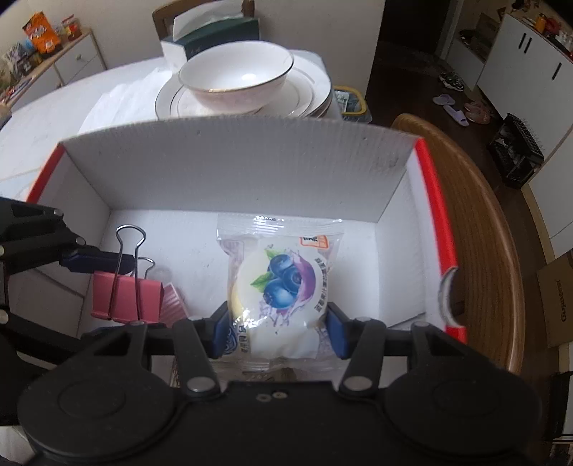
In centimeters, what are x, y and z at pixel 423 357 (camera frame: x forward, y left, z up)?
(6.4, -4.1, -3.2)

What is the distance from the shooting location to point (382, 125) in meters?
1.389

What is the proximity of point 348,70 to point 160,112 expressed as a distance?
110.6 cm

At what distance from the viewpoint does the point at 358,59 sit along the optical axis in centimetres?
95.4

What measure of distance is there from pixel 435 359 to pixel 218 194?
0.200 meters

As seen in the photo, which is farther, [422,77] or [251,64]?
[422,77]

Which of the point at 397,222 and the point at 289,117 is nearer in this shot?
the point at 289,117

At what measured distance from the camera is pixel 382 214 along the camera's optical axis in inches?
8.63

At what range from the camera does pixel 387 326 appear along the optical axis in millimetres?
181

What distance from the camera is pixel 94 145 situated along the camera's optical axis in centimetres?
16.4

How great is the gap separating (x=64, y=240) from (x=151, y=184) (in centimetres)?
10.0

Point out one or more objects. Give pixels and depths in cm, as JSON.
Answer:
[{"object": "white bowl", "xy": [236, 81], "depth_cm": 25.4}, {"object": "blueberry snack packet", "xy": [279, 283], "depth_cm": 12.6}, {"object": "green tissue box", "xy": [214, 30], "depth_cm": 30.3}]

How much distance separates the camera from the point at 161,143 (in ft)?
0.549

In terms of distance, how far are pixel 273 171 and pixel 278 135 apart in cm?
3.4

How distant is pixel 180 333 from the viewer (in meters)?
0.083

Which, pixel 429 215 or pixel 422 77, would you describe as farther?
pixel 422 77

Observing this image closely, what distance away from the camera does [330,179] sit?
0.192 m

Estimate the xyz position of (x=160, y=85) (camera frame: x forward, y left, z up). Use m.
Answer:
(0.350, 0.197, 0.262)
